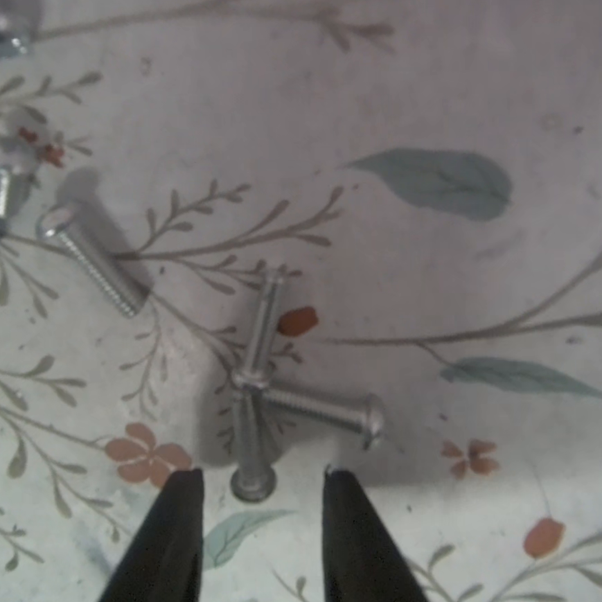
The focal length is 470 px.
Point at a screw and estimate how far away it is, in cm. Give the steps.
Location: (60, 227)
Edge pixels: (47, 212), (144, 299)
Span in the image = sqrt((144 - 47)**2 + (299 - 212)**2) = 130 px
Actual span ~ 2.3 cm
Distance from the camera = focal length * actual span / span in the image = 470 * 2.3 / 130 = 8.3 cm
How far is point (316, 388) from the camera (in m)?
0.095
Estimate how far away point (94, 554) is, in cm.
12.0
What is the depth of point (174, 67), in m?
0.078
